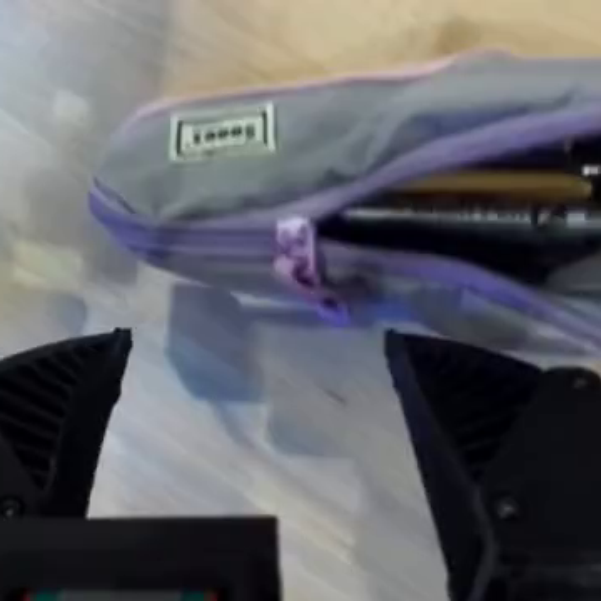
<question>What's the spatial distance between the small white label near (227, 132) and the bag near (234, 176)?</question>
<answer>Roughly 1.0 inches.</answer>
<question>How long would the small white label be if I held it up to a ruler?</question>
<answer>I make the small white label about 1.5 inches.</answer>
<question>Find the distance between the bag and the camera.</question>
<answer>About 8.2 inches from the camera.</answer>
